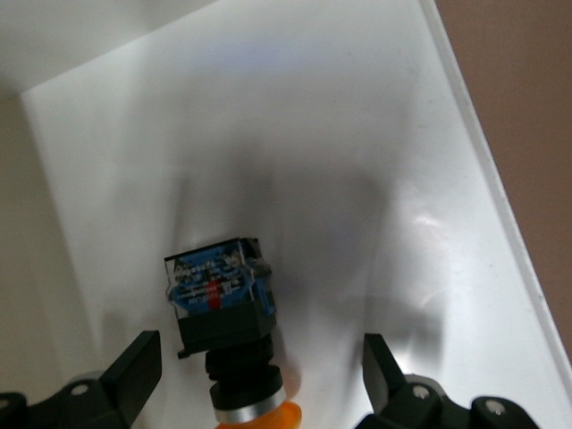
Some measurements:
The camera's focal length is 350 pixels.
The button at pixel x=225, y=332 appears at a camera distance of 131 mm.
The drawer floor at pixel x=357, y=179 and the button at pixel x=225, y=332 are 84 mm apart.
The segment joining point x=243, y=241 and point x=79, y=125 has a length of 112 mm.
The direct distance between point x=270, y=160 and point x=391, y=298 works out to 82 mm.
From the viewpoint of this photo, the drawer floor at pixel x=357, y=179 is 153 mm away.
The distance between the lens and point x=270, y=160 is 159 mm.
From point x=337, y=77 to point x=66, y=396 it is 154 mm.
